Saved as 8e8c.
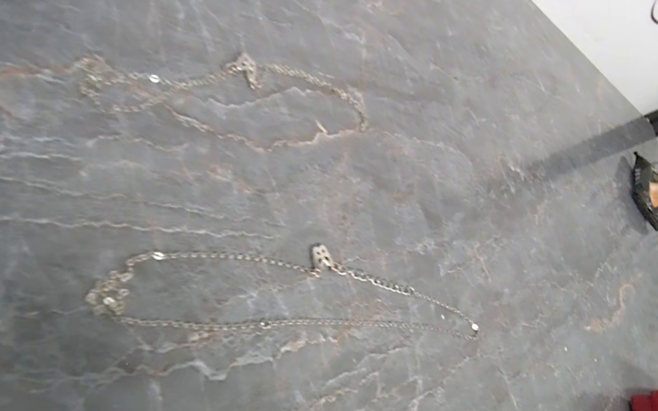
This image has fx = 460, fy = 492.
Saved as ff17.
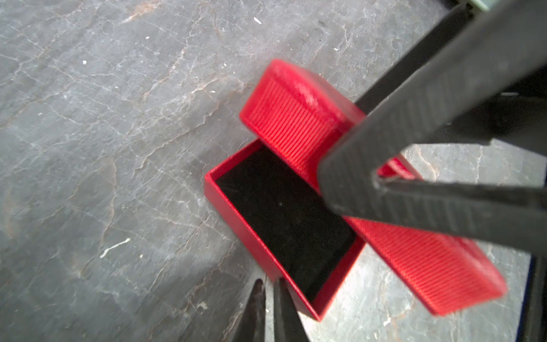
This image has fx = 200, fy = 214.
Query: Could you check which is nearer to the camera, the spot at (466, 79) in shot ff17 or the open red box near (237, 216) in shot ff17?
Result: spot at (466, 79) in shot ff17
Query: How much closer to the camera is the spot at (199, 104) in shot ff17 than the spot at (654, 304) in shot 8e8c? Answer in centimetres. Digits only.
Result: 35.0
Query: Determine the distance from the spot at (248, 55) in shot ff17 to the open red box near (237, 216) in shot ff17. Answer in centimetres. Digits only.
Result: 13.5
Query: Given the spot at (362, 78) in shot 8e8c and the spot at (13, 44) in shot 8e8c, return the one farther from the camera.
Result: spot at (362, 78) in shot 8e8c
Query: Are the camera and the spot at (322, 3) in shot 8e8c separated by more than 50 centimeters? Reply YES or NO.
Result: NO
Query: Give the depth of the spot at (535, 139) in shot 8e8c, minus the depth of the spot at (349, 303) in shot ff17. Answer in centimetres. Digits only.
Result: 27.7
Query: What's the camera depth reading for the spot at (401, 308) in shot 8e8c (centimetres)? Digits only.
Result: 21.7
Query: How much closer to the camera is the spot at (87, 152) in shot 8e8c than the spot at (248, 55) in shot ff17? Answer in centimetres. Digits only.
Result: 4.0
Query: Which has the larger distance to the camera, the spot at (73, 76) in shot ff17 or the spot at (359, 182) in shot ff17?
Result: spot at (73, 76) in shot ff17
